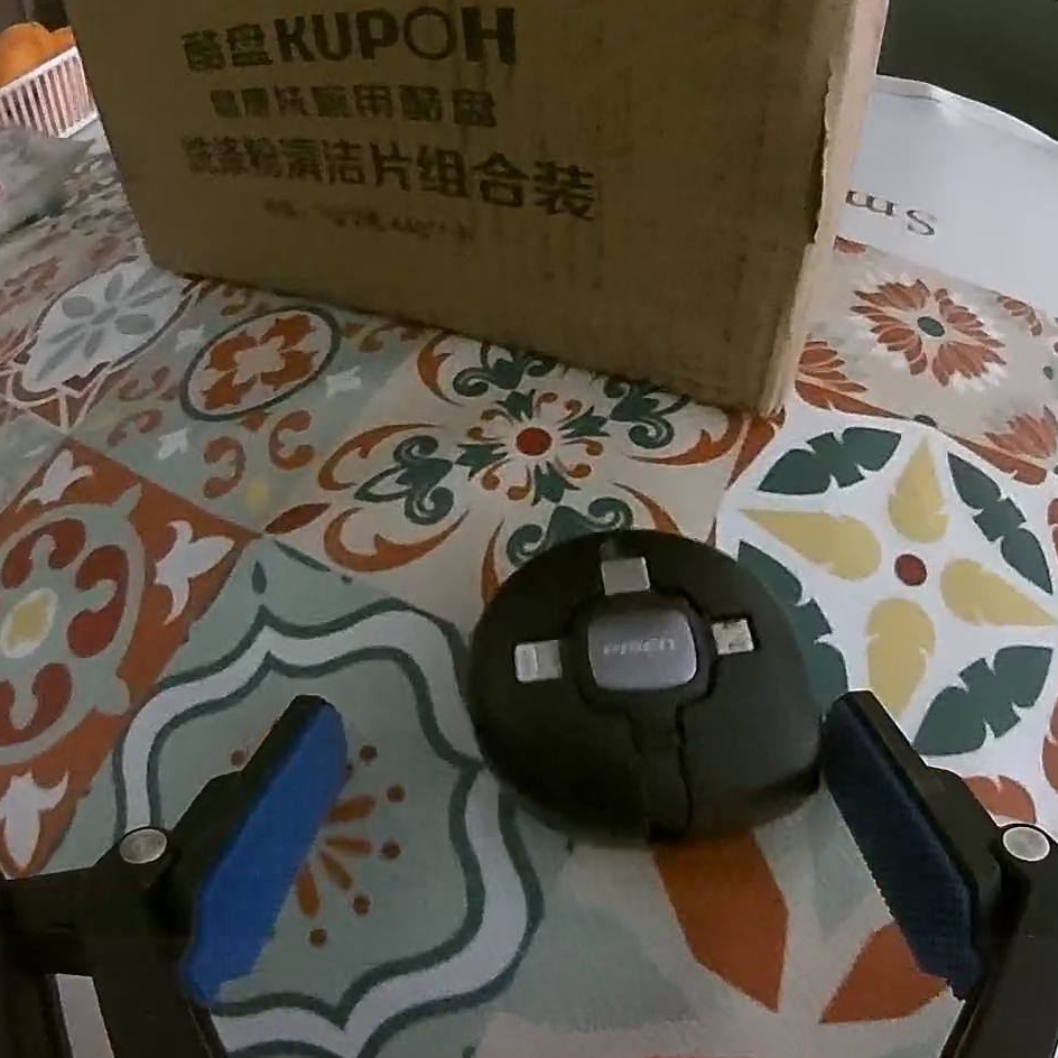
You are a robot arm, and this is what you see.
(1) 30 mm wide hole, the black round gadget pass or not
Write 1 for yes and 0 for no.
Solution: 0
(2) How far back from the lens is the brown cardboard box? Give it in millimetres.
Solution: 110
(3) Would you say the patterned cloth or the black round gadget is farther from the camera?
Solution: patterned cloth
